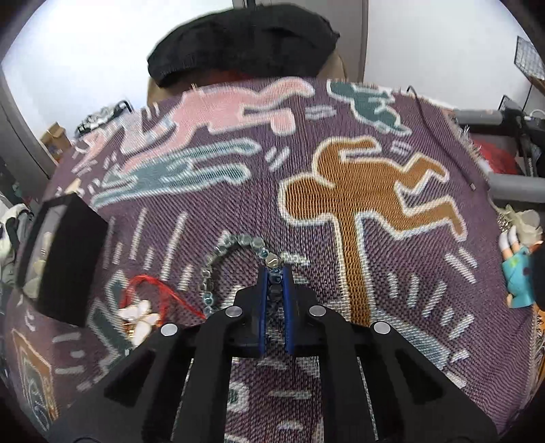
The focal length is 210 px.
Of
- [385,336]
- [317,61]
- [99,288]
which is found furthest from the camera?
[317,61]

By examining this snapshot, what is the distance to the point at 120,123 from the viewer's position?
0.934 feet

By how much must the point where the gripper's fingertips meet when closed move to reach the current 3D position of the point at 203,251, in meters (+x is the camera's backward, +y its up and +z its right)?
(-0.022, 0.011, -0.053)

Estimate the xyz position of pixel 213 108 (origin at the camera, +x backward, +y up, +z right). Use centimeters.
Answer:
(-26.3, 15.8, -8.5)

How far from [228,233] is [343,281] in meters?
0.090

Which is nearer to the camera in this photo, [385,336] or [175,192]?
[385,336]

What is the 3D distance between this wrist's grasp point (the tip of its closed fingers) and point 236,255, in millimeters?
34

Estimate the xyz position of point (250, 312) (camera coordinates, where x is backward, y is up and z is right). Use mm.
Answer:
(-80, -39, -9)

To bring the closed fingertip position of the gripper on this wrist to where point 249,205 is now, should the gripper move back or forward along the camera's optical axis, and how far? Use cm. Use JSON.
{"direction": "forward", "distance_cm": 4.0}

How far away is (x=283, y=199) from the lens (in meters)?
0.169

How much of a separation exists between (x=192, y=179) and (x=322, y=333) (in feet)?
0.582

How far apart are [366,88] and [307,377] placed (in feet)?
1.170

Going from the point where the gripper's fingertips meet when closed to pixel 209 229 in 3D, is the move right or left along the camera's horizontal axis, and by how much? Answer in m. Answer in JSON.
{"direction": "left", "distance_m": 0.051}

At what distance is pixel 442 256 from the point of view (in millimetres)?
125

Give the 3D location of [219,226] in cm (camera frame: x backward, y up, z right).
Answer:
(-16.2, -0.6, -4.2)

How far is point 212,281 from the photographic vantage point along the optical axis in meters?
0.138

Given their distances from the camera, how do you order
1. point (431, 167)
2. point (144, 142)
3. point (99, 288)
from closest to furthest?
1. point (99, 288)
2. point (431, 167)
3. point (144, 142)

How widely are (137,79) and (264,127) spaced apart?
1693mm

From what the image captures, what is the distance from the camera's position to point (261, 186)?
0.585 feet

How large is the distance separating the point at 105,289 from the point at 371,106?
0.375 metres

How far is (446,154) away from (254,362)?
0.952ft

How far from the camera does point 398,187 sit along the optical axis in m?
0.164

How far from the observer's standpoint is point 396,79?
0.844 metres

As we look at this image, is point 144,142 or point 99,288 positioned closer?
point 99,288

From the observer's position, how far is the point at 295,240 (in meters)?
0.149

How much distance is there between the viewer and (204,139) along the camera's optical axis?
22.9 centimetres

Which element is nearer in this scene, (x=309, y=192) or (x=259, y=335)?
(x=259, y=335)
